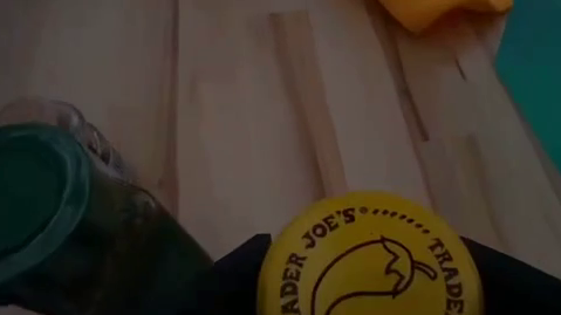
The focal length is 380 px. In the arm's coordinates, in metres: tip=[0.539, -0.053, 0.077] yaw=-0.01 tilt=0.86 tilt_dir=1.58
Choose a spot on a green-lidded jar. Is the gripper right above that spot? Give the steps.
Green-lidded jar: at (11, 206)
Where the gripper would land: (366, 249)
Gap right in the picture ≈ -0.084 m
Gap up in the picture ≈ 0.001 m
Picture right, in the arm's axes = (cos(yaw), sin(yaw)) = (cos(-0.01), sin(-0.01)) = (1.000, -0.010)
Picture up, in the arm's axes = (-sin(yaw), cos(yaw)) = (0.010, 1.000)
Move = gap right × picture right + gap up × picture up = -0.084 × (1.000, -0.010) + 0.001 × (0.010, 1.000) = (-0.084, 0.002) m
New position = tip + move = (0.539, -0.053) + (-0.084, 0.002) = (0.455, -0.051) m
Distance to move = √((-0.084)² + 0.002²) = 0.084 m
Lined up (within 0.02 m)? 0.084 ≥ 0.02, so no
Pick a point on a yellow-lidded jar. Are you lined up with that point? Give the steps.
Yellow-lidded jar: at (370, 290)
Where the gripper would land: (366, 249)
Gap right in the picture ≈ -0.001 m
Gap up in the picture ≈ -0.018 m
Picture right, in the arm's axes = (cos(yaw), sin(yaw)) = (cos(-0.01), sin(-0.01)) = (1.000, -0.010)
Picture up, in the arm's axes = (-sin(yaw), cos(yaw)) = (0.010, 1.000)
Move = gap right × picture right + gap up × picture up = -0.001 × (1.000, -0.010) + (-0.018) × (0.010, 1.000) = (-0.001, -0.018) m
New position = tip + move = (0.539, -0.053) + (-0.001, -0.018) = (0.538, -0.071) m
Distance to move = √((-0.001)² + (-0.018)²) = 0.018 m
Lined up (within 0.02 m)? 0.018 < 0.02, so yes
